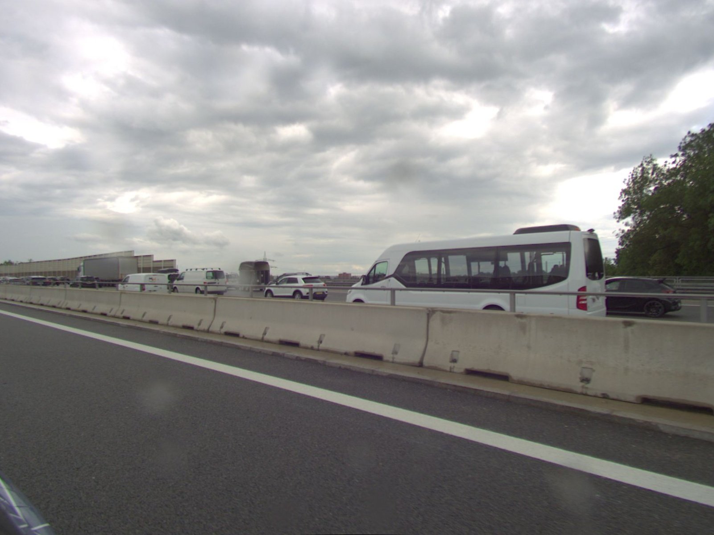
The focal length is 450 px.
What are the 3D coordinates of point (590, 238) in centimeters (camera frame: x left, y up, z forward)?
(-560, 67, 1069)

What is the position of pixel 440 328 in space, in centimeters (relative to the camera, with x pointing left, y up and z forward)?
(-118, -84, 632)

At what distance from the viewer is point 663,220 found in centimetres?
4277

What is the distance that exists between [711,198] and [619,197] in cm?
1732

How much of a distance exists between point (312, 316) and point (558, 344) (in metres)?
4.34

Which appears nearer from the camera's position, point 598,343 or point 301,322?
point 598,343

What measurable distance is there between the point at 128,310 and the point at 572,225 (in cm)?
1297

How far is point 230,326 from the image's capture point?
32.2 feet

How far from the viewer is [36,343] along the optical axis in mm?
9925

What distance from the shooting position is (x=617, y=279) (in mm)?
10394

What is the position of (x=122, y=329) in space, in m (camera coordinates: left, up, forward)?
(6.40, -1.64, 12.17)

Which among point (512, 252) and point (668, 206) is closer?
point (512, 252)

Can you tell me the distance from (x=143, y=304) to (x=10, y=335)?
3.18 metres

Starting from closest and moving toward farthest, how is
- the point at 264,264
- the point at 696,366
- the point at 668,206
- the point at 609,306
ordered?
the point at 696,366, the point at 609,306, the point at 264,264, the point at 668,206

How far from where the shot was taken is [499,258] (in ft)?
45.9

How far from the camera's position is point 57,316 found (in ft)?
53.1

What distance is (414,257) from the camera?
14.2 meters

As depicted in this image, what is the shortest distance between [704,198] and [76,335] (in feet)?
157

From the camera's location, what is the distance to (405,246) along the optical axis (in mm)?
14476

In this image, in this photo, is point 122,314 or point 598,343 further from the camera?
point 122,314

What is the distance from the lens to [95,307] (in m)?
15.8

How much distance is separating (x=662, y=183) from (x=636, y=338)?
5409 centimetres

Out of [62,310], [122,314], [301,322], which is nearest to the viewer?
[301,322]
